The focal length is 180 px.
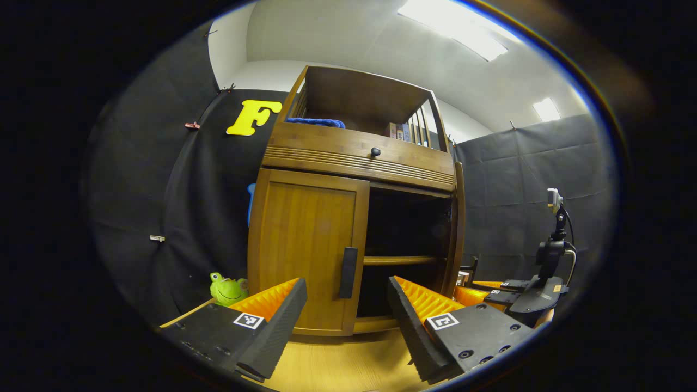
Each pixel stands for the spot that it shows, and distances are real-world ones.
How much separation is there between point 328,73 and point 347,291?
95.3cm

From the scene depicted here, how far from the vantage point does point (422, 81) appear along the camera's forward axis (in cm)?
168.6

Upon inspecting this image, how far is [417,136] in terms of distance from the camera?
83.5 centimetres

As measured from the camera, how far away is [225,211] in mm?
740

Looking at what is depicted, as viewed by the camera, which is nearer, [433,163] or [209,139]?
[433,163]

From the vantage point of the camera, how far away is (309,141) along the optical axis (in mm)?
442

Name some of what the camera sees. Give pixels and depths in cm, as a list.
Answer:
- two-door wooden shoe cabinet (354, 152): 45.3 cm
- green frog toy (228, 288): 38.6 cm
- wooden shelf board (400, 260): 43.2 cm

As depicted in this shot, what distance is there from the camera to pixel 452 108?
196.3 cm

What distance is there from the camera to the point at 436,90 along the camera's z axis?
177.5 centimetres

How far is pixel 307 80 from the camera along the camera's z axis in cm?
66.1

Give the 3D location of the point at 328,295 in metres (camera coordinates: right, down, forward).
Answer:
(-0.048, 0.281, 0.377)

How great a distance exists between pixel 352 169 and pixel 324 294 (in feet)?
1.222

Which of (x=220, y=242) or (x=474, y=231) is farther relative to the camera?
(x=474, y=231)

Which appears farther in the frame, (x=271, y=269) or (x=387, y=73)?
(x=387, y=73)

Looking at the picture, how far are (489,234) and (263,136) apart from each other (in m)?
1.657

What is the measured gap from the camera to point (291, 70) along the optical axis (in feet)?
4.040

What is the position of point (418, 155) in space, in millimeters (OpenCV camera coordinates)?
(218, -144, 485)

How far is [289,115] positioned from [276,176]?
1.163 feet
